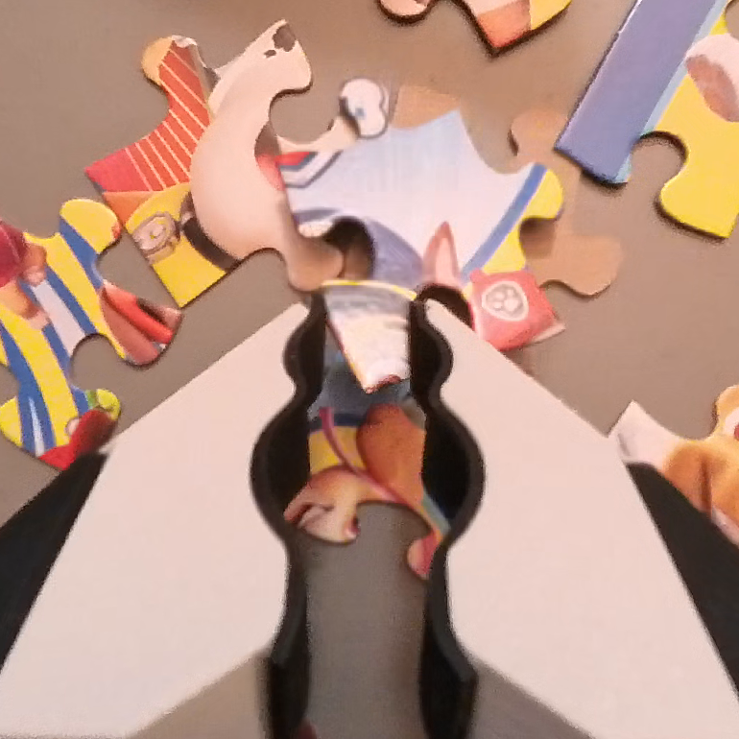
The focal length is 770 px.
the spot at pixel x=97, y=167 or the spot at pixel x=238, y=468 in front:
spot at pixel x=238, y=468
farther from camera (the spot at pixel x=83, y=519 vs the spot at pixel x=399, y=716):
spot at pixel x=399, y=716
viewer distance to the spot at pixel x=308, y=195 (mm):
178
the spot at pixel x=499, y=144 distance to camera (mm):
178
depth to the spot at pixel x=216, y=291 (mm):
180
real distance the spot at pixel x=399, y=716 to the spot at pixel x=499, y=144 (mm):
132
